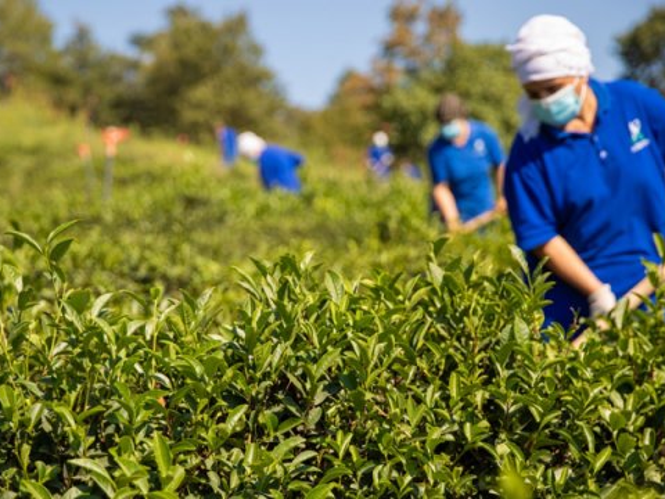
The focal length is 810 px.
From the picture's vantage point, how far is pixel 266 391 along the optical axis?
183 centimetres

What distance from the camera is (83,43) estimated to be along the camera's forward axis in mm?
52405

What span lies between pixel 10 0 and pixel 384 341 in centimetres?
6012

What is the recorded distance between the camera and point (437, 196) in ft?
20.8

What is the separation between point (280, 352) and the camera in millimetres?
1769

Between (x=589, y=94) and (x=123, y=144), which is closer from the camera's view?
(x=589, y=94)

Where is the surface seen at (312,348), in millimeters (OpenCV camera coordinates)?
(-45, 222, 1823)

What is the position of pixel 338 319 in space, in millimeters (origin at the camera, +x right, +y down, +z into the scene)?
(14, 163, 1900)

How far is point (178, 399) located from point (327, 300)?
0.50 m

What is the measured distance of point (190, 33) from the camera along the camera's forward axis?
38.4 m

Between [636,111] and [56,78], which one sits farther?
[56,78]

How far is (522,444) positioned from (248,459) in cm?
64

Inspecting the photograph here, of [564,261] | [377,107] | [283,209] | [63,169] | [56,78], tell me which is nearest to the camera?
[564,261]

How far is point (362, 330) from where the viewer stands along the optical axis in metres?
1.95

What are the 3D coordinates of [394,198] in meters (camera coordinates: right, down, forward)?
(0.76, -0.62, 10.08)

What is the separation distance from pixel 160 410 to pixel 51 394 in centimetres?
25

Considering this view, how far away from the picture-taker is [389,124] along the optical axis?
30.7 metres

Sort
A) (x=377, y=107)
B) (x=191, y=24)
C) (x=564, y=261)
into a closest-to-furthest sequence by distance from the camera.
(x=564, y=261) → (x=377, y=107) → (x=191, y=24)

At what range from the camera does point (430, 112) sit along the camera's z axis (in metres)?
28.9

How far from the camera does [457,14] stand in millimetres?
40084

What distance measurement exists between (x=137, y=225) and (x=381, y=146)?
14.2 m

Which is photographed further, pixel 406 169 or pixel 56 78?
pixel 56 78

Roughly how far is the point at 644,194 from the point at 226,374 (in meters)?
1.93
